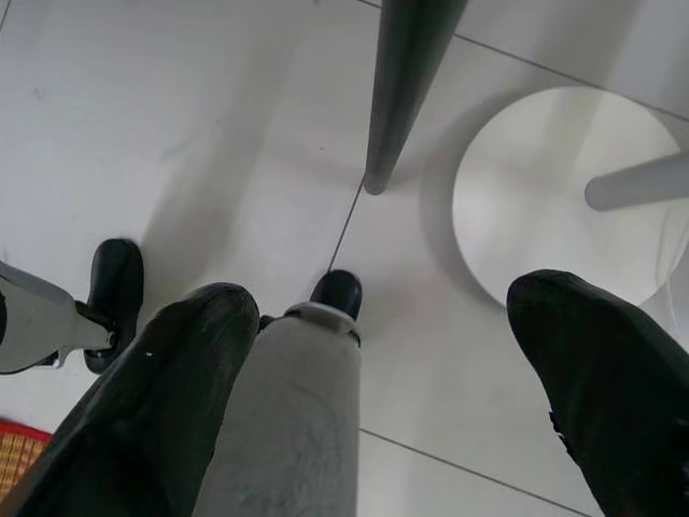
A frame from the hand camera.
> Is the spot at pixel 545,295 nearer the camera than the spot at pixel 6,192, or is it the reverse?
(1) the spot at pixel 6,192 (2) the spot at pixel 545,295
2
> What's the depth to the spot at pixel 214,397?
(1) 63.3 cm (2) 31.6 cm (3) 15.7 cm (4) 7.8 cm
4
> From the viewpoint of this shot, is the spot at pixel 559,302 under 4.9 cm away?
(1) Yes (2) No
2
